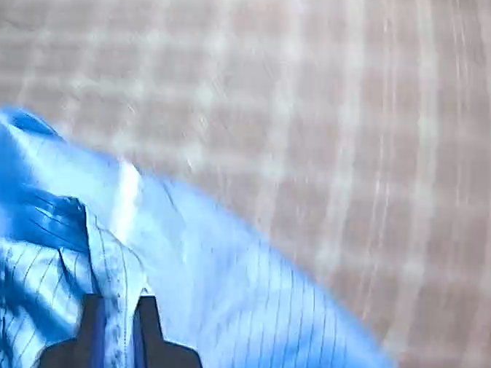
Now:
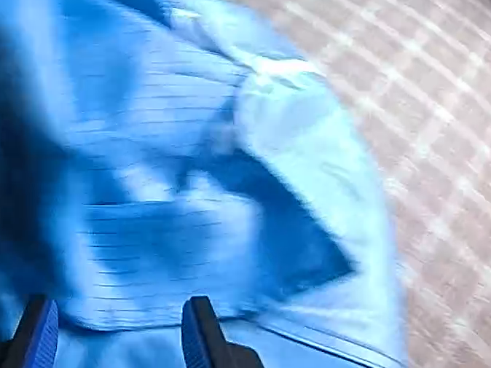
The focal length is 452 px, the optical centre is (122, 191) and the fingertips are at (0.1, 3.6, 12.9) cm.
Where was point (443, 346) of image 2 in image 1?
[404, 296]
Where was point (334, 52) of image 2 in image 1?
[152, 61]
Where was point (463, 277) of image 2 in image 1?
[393, 213]
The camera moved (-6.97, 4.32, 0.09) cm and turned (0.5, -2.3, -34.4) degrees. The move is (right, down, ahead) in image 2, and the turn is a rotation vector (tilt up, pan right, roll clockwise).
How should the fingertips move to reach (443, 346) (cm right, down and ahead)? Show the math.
In image 1: (404, 296)
Lens distortion: too large to triangulate
Estimated depth ≈ 17.1 cm
Right of the camera ≈ 15.8 cm
Down from the camera ≈ 7.7 cm
Offset = (right, down, depth) - fingertips = (15.8, 7.7, 17.1) - (0.1, 3.6, 12.9) = (15.7, 4.1, 4.2) cm
Between the fingers? no
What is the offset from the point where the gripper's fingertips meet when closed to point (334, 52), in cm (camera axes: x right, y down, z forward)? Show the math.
In image 1: (152, 61)
Lens distortion: too large to triangulate
Estimated depth ≈ 26.6 cm
Right of the camera ≈ 14.1 cm
Down from the camera ≈ -9.2 cm
Offset = (right, down, depth) - fingertips = (14.1, -9.2, 26.6) - (0.1, 3.6, 12.9) = (14.0, -12.8, 13.7) cm
Between the fingers? no
